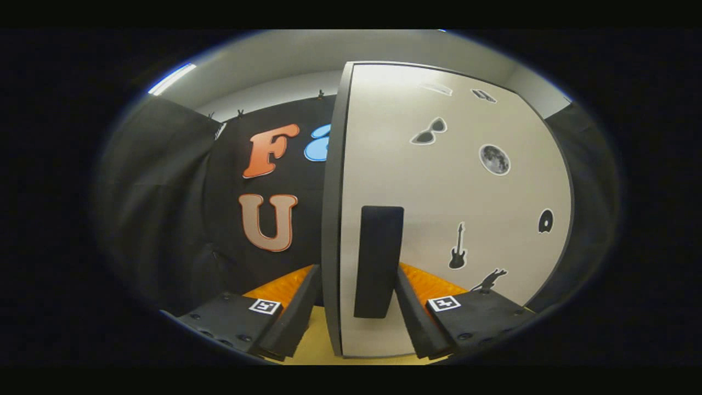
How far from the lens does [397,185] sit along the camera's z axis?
0.531 ft

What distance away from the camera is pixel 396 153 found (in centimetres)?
16.4

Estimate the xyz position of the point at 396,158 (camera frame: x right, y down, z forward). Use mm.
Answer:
(40, -51, 163)

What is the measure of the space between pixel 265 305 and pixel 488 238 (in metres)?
0.22

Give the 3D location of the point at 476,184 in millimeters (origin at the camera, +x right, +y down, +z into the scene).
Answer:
(125, -24, 153)

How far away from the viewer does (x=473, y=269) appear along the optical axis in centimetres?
16.1

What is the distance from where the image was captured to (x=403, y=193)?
16.1 centimetres

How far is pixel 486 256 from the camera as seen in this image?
0.16 metres

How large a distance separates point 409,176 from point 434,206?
3.9 cm

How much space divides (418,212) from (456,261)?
3.20 inches

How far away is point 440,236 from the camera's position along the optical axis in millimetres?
154

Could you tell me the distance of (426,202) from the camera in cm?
15.7

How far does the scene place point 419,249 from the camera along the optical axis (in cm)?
15.6

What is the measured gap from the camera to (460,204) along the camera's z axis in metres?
0.15

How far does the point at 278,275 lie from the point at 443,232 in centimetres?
78.9

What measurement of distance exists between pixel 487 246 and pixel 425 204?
0.10 metres

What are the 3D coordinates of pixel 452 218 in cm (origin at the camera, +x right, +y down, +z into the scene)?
(9.3, 1.5, 15.4)

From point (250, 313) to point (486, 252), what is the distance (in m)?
0.23
